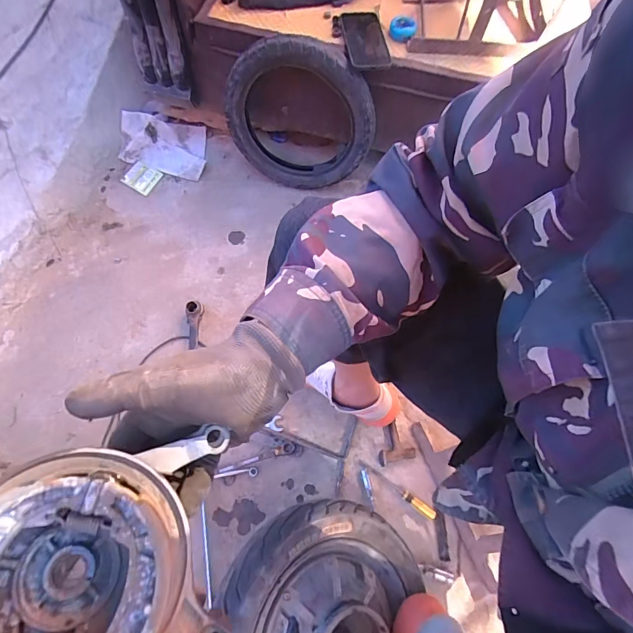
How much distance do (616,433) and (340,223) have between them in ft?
0.787

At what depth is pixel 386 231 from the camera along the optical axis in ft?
1.098

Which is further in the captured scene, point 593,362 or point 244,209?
point 244,209

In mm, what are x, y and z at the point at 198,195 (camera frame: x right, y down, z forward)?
(-320, -330, 1041)

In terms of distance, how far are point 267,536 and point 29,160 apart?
995 mm

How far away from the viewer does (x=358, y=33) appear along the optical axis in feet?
2.593

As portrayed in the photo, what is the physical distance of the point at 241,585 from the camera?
0.538m

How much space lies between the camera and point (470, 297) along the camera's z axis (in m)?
0.416

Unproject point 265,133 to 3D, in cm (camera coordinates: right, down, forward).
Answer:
(-14.7, -52.4, 109.9)

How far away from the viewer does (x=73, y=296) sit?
926 mm

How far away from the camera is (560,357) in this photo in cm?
23.2

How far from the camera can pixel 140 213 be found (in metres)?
1.015

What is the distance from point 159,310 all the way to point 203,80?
0.559m

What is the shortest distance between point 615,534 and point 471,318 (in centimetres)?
26.9

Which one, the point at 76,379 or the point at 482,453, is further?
the point at 76,379

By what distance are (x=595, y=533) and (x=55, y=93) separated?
1278 mm

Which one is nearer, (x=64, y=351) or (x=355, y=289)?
(x=355, y=289)

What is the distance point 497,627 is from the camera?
0.710m

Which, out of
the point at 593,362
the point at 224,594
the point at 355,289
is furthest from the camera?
the point at 224,594

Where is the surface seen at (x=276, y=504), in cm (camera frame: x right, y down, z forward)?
(-8.0, 37.1, 79.1)

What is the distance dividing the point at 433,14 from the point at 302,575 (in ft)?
3.535

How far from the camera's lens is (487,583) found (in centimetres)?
72.3

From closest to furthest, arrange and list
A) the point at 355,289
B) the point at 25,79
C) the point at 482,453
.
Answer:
the point at 355,289
the point at 482,453
the point at 25,79
